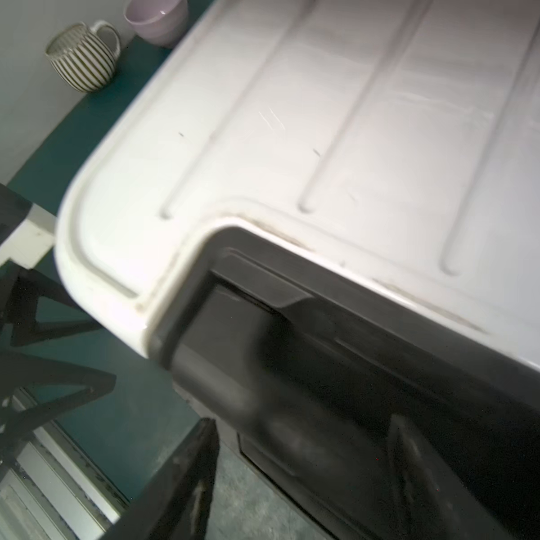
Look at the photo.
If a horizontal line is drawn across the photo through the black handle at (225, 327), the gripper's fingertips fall below it.
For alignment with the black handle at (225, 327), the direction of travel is left.
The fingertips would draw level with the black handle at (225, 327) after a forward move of 0.03 metres.
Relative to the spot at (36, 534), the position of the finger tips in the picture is higher.
